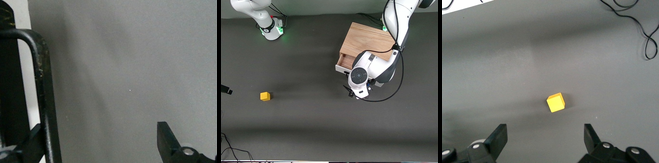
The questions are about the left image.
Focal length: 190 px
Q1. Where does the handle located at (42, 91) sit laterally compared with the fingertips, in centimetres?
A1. Estimate: 3.9 centimetres to the left.

